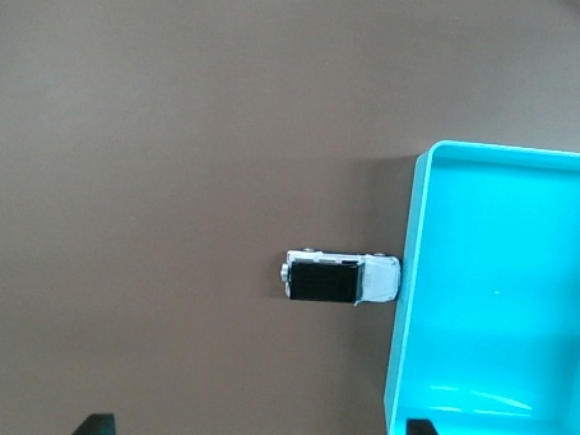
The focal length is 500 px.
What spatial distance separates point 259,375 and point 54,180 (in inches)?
12.91

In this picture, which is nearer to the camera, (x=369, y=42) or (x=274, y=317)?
(x=369, y=42)

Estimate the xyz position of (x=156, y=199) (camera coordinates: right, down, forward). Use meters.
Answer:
(-0.151, -0.020, 0.563)

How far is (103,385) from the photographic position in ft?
1.946

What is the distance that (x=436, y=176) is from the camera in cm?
54.4

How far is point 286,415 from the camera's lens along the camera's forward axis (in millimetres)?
586

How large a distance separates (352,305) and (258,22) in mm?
328

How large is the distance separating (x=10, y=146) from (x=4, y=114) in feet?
0.116

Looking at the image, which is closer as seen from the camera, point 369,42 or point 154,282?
point 369,42

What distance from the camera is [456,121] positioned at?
1.761ft

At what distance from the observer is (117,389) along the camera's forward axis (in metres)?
0.593

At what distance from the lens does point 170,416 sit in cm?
59.3

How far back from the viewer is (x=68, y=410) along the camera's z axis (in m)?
0.599

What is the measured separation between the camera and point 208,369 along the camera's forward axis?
0.584m

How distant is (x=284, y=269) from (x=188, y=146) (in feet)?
0.572

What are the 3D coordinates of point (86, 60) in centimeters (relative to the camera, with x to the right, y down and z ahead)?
(-22.2, -17.1, 54.9)

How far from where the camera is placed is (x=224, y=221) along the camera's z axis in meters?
0.562

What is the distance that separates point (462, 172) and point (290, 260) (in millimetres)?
212

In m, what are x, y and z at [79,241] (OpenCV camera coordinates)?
(-0.244, 0.028, 0.573)

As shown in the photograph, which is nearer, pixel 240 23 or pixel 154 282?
pixel 240 23

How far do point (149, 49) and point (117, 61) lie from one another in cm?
3.8
